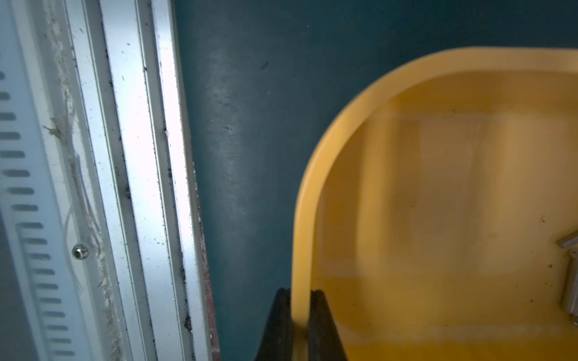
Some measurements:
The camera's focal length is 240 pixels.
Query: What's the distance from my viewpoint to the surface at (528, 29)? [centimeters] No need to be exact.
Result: 13 centimetres.
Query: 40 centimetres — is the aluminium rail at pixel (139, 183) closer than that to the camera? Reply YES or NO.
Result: YES.
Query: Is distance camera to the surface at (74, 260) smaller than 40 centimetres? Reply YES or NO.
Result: YES.
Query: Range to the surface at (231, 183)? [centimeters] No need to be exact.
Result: 15 centimetres.
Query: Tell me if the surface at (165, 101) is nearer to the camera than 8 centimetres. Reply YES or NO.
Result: NO.
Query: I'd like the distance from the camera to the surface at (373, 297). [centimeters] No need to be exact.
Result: 16 centimetres.
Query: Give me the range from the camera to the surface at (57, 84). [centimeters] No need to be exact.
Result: 14 centimetres.
